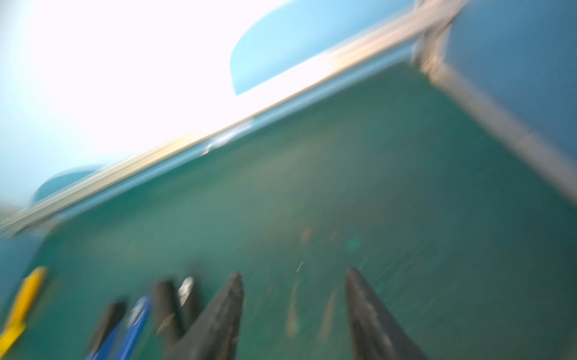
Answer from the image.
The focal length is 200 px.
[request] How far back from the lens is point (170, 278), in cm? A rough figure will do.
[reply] 36 centimeters.
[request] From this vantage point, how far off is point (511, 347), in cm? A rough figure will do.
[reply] 18 centimeters.
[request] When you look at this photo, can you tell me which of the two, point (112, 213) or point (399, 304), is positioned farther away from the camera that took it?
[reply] Point (112, 213).
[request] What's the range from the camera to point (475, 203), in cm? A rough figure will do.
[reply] 24 centimeters.
